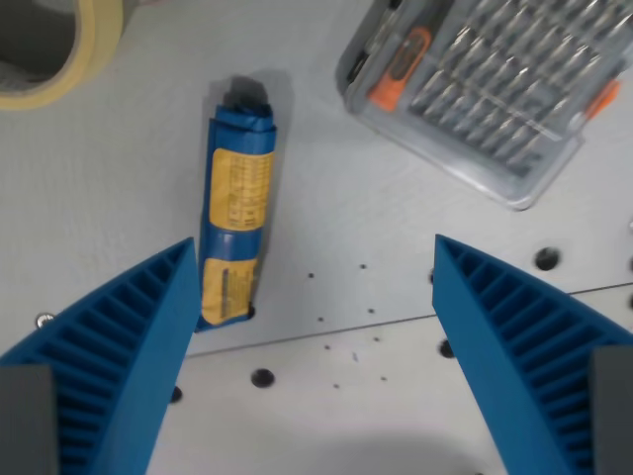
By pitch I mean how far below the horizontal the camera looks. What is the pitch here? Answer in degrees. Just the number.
64
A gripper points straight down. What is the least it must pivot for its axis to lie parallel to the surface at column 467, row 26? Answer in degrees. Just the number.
86
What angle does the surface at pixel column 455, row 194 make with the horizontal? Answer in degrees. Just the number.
0
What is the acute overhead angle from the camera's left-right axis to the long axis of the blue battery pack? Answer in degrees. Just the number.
80
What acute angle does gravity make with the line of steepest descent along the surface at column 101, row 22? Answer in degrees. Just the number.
1
